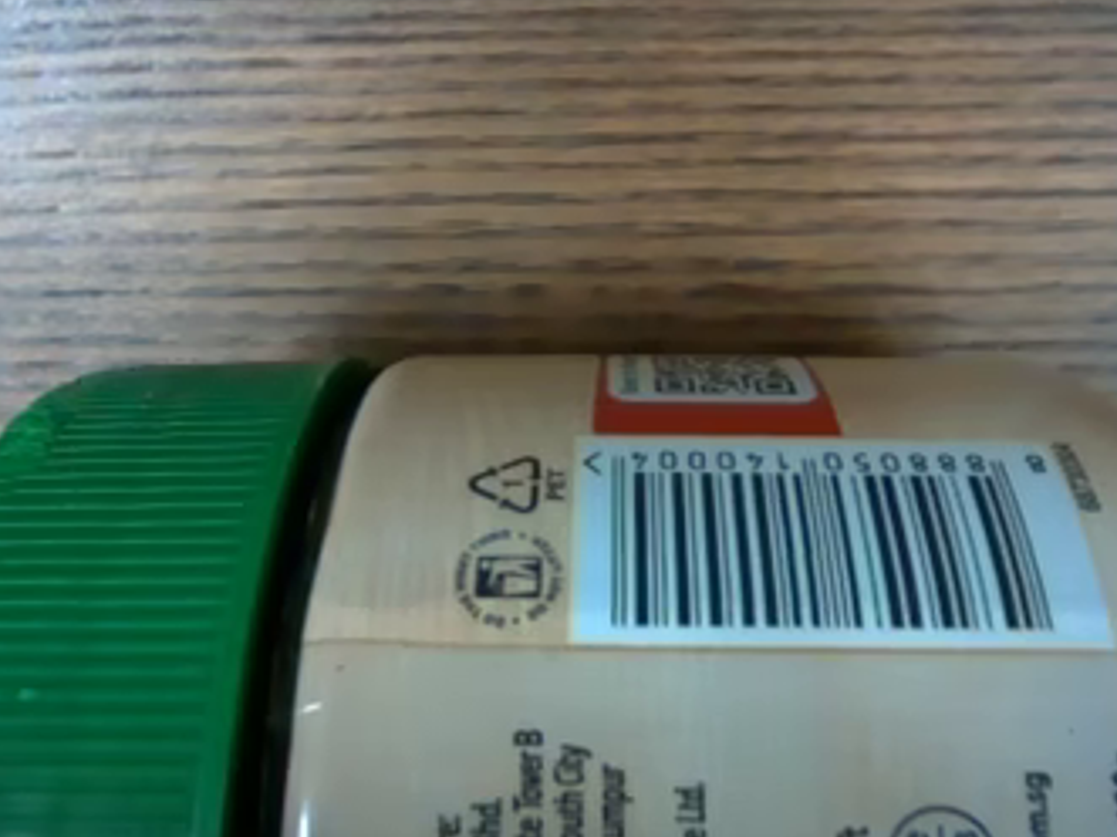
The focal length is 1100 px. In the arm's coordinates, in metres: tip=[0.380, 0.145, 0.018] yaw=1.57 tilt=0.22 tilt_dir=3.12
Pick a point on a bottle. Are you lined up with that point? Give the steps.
Bottle: pixel (656, 653)
Where the gripper would land: (609, 557)
Gap right in the image ≈ 0.003 m
Gap up in the image ≈ 0.023 m, ignoring height (the point only appears below the landing spot because of the viewpoint)
Image right, in the arm's axes = (cos(yaw), sin(yaw)) = (cos(1.57), sin(1.57)) = (0.001, 1.000)
Image up, in the arm's axes = (-sin(yaw), cos(yaw)) = (-1.000, 0.001)
Move = gap right * image right + gap up * image up = 0.003 * (0.001, 1.000) + 0.023 * (-1.000, 0.001) = (-0.023, 0.003) m
Target = tip + move = (0.380, 0.145) + (-0.023, 0.003) = (0.357, 0.148) m
Distance to move = sqrt((-0.023)^2 + 0.003^2) = 0.023 m
Lined up (within 0.02 m)? 0.023 >= 0.02, so no
